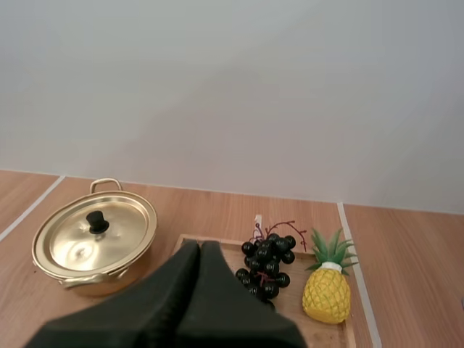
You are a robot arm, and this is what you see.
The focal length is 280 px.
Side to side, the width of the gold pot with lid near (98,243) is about 16.9 cm.
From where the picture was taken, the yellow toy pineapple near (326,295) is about 34.7 cm away.
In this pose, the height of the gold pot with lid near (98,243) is 10.1 cm.
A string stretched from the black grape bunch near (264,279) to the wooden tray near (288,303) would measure 5.2 cm.
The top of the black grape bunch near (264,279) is 7.2 cm above the table.
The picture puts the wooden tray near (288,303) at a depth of 39.6 cm.
